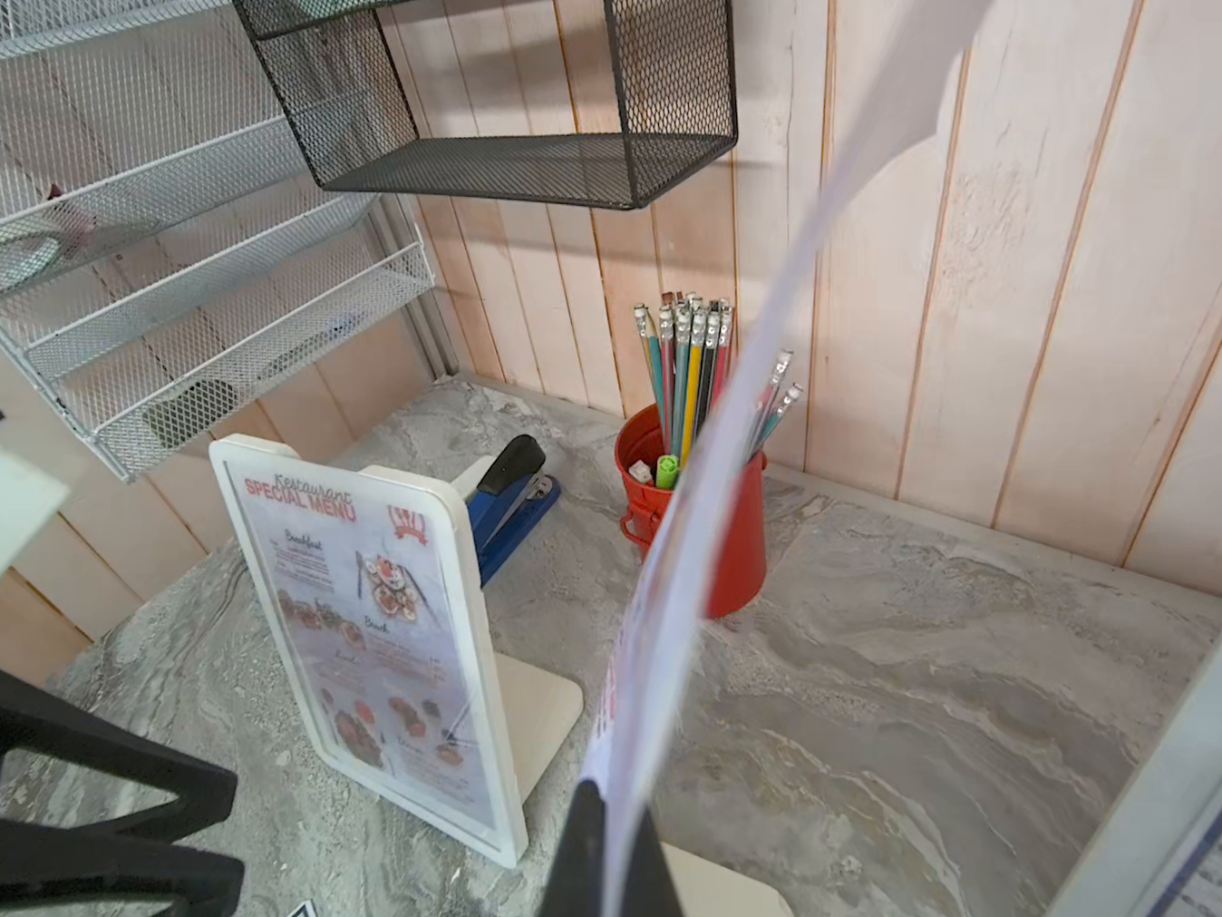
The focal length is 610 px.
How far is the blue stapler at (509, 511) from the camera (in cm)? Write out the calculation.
Actual size ≈ 6.2 cm
Edges: (477, 484), (530, 529)
Size in pixels = √((530 − 477)² + (529 − 484)²) = 70 px
Distance from the camera = focal length × actual size ÷ size in pixels = 610 × 6.2 ÷ 70 = 54.0 cm
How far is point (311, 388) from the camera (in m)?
0.696
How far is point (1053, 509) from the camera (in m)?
0.427
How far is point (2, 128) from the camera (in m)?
0.460
